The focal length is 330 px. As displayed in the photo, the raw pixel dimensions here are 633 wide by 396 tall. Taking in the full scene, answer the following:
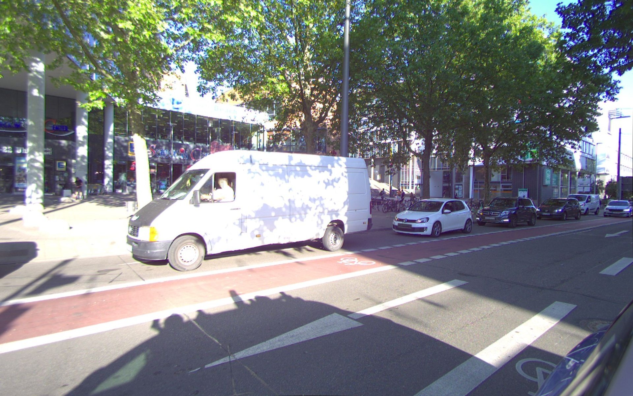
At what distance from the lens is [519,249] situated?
9236 millimetres

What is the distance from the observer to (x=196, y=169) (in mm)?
7175

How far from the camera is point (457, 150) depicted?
3884cm

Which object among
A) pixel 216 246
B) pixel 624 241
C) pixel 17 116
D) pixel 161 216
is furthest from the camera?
pixel 17 116

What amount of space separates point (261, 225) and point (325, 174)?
2.35m

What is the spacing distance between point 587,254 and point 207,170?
9.64 m

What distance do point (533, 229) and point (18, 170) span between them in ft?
123

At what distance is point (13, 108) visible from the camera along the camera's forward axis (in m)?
34.7

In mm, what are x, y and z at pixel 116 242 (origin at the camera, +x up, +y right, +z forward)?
(-1265, -5383, 9012)

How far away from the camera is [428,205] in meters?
14.5

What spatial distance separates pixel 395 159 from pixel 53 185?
102ft

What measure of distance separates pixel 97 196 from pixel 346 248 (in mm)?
27704

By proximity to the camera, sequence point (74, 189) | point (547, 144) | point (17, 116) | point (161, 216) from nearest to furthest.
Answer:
1. point (161, 216)
2. point (74, 189)
3. point (17, 116)
4. point (547, 144)

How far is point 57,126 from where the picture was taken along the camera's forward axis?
29.1m

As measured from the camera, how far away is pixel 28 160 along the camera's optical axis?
19.7 meters

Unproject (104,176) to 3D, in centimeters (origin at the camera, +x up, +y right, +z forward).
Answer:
(180, -2162, 3401)

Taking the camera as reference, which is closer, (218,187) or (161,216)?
(161,216)

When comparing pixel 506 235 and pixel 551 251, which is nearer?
pixel 551 251

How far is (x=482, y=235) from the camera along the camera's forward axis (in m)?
12.5

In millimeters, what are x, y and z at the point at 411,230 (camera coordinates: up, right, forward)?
(-1314, 3760, 12354)

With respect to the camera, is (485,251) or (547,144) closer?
(485,251)

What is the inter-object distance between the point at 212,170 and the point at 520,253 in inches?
317

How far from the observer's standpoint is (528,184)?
5299 cm
